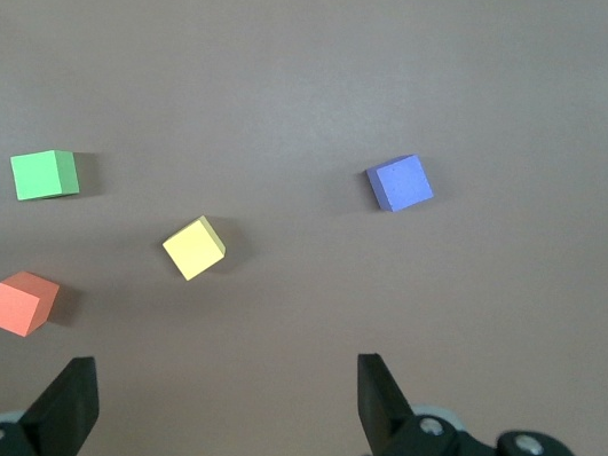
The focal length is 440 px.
Which direction should the yellow cube at (195, 249) be nudged, right or left, to bring it sideways toward the green block at (42, 174) in the picture?
[a] right
[b] left
Answer: b
If I crop a thin strip at a time from the left side, which of the purple cube at (399, 181) or the yellow cube at (195, 249) stays in the picture longer?
[a] the yellow cube
[b] the purple cube
Answer: b
Scanning upward from the bottom edge of the image, which of the green block at (42, 174) or the yellow cube at (195, 249) do you hit first?
[a] the yellow cube
[b] the green block
Answer: a
If this photo were printed on thin paper and viewed from the back against a light, which side would the purple cube at (399, 181) be on, left or right?
[a] right
[b] left
Answer: b
If this image were split down the middle into two tiles, which tile would hold the green block at (42, 174), left or right?
[a] left
[b] right
Answer: a
